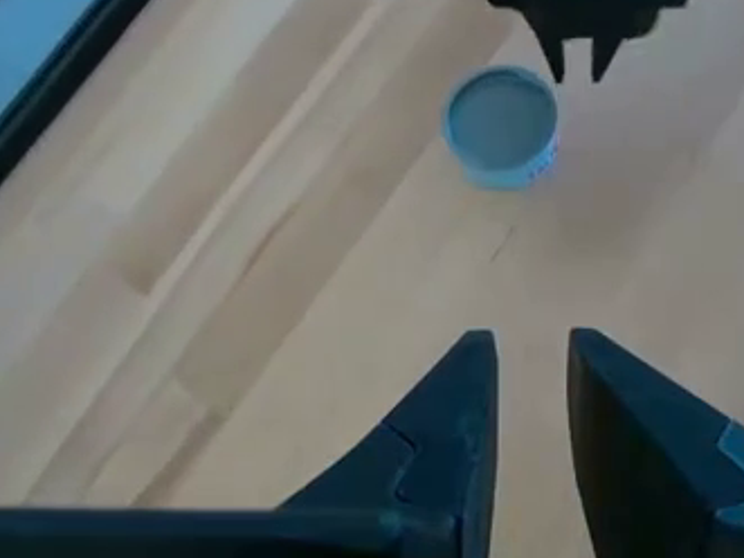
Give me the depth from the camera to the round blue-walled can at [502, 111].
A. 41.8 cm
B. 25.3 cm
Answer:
A.
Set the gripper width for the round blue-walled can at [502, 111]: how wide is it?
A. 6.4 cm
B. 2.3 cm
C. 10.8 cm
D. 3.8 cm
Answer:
A.
